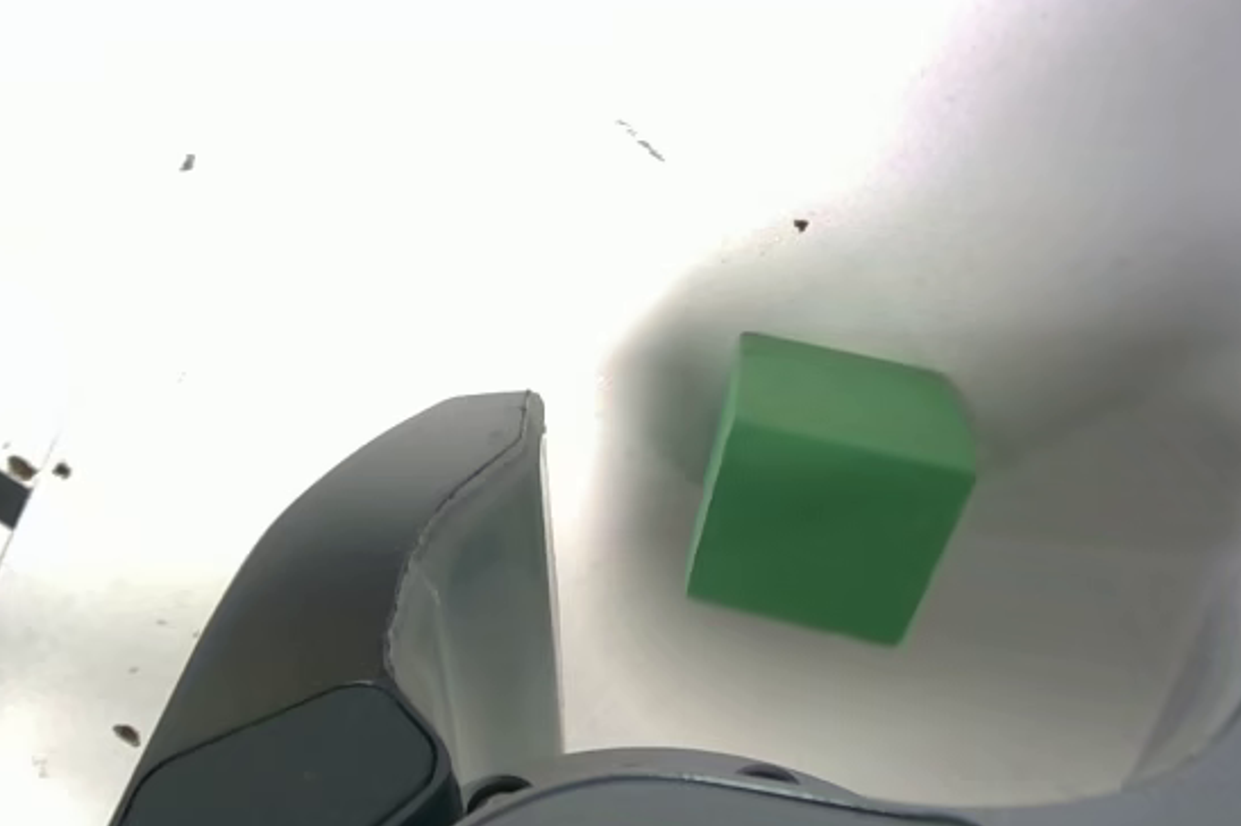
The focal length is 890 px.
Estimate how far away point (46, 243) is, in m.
0.206
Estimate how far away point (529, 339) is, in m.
0.189
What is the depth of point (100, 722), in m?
0.299
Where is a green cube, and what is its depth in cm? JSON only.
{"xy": [840, 475], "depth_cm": 14.4}
